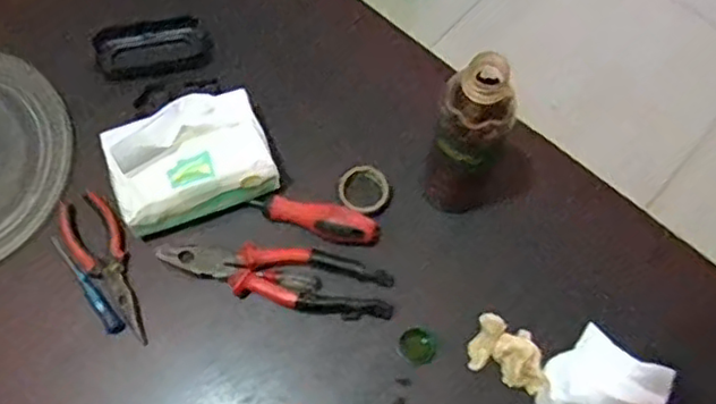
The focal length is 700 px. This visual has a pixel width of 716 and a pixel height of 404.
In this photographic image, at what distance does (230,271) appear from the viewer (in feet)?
2.06

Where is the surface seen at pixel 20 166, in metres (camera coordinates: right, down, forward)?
(-0.333, -0.035, 0.690)

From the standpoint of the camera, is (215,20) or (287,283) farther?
(215,20)

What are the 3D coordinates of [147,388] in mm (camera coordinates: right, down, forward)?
(-185, 164, 614)

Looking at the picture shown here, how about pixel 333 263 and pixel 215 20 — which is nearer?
pixel 333 263

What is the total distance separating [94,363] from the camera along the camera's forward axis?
615mm

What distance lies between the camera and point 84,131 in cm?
69.5

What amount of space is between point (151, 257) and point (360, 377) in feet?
0.72

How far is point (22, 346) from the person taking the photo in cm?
62.3

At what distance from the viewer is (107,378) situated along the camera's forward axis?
61.2 cm

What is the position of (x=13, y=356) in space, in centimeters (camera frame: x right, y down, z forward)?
(-30.6, 13.7, 61.9)

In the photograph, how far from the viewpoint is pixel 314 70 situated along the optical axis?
73.6cm

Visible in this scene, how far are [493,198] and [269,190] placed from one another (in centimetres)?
21.4

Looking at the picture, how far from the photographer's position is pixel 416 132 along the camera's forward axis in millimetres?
697

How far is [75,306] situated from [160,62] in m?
0.26

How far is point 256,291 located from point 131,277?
0.379 ft

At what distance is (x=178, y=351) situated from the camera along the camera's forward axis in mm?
621

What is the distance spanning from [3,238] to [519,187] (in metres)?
0.49

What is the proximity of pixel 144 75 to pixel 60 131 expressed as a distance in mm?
100

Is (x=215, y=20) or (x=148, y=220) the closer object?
(x=148, y=220)

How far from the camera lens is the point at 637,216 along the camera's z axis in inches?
26.65
